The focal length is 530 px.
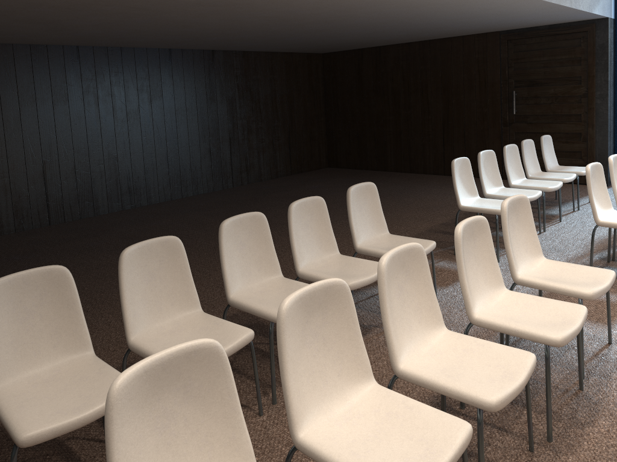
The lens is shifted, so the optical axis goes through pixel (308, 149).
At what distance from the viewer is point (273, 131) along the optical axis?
10.3m

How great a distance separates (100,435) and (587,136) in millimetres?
7625

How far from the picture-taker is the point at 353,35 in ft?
26.7

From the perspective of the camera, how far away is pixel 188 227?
263 inches

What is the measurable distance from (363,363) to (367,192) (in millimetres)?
2121

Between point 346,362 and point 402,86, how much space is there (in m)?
8.39

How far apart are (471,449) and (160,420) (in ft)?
5.01

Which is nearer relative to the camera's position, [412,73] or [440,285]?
[440,285]

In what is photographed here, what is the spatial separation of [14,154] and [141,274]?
524 centimetres

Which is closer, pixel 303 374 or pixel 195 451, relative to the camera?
pixel 195 451

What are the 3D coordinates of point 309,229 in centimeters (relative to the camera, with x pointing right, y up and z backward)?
(1, -54, -357)

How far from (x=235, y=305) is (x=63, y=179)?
5395 mm

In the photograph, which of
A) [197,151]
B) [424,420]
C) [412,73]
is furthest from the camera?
[412,73]

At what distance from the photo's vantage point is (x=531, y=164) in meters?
6.55

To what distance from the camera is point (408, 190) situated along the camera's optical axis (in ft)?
27.4

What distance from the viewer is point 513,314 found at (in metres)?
2.61

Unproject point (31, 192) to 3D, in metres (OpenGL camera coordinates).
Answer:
(-3.71, -0.58, -7.07)

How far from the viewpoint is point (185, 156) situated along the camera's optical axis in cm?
883

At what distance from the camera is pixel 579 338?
2677 mm

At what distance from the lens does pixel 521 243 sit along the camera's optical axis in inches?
129

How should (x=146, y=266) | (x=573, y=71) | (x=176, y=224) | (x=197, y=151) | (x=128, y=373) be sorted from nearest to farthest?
(x=128, y=373) < (x=146, y=266) < (x=176, y=224) < (x=573, y=71) < (x=197, y=151)

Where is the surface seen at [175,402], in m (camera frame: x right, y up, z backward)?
(-0.37, -0.72, -1.49)
